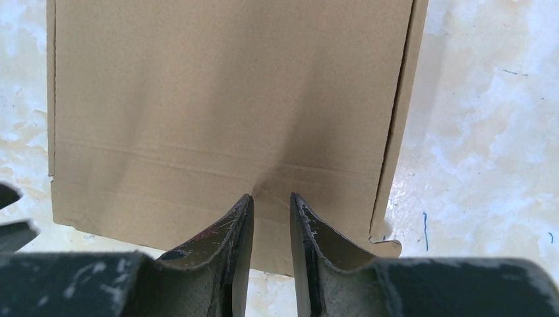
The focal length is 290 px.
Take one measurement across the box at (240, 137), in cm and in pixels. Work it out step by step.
Actual size ≈ 22.1 cm
Opposite edges: (49, 137), (401, 137)
Apparent size = 401 - 49 = 352 px
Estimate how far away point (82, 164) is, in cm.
18.1
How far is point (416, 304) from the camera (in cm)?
3.0
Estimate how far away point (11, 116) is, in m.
0.214
